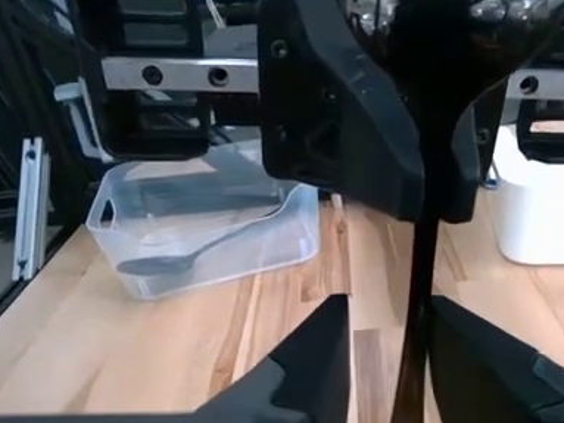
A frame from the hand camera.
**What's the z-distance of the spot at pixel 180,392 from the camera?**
13.4 in.

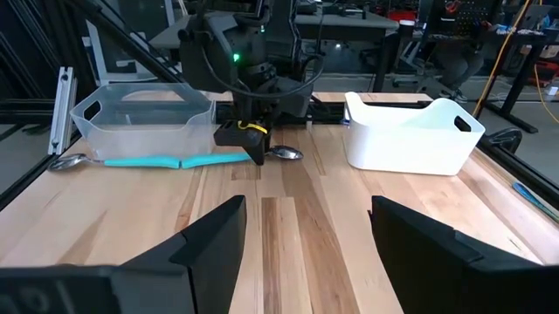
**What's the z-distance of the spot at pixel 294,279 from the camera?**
11.1 in.

